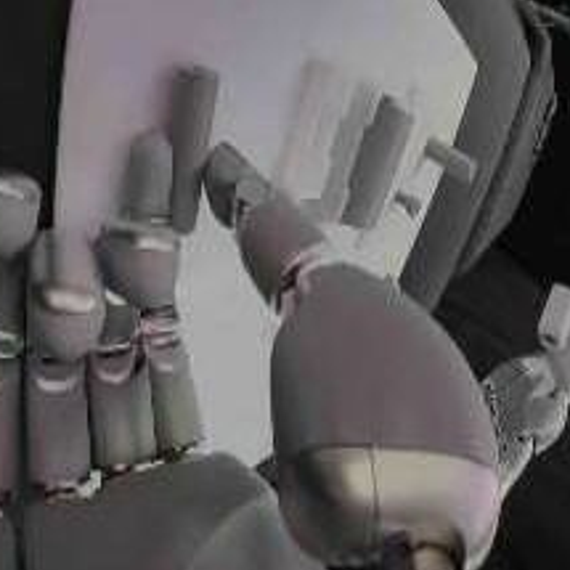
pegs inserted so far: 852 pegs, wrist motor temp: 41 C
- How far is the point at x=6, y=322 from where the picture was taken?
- 2.9 inches.
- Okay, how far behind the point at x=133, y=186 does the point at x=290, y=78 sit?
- 1.4 inches.
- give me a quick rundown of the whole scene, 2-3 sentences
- A robotic hand with jointed fingers and a large thumb reaches over a pale, flat board. Its thumb and a fingertip are at a grey rod, and more bar-like pieces are on the right side of the board. The surroundings are mostly dark, and the image is nearly colourless.
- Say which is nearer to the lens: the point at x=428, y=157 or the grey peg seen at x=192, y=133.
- The grey peg seen at x=192, y=133.
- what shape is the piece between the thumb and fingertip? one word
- Cylinder
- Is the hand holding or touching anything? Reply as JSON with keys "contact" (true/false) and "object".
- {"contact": true, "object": "grey rod"}
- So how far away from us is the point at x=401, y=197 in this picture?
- 11.0 inches.
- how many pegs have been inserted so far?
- 852 pegs
